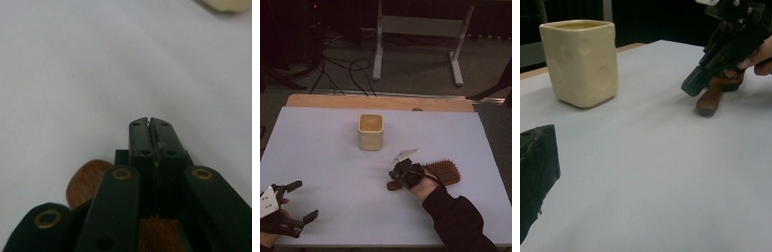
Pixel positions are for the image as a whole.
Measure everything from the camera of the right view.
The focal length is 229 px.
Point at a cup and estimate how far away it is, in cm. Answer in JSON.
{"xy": [580, 60], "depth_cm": 29.2}
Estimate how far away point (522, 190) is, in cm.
7.0
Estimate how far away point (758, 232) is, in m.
0.172
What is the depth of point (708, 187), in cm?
21.1
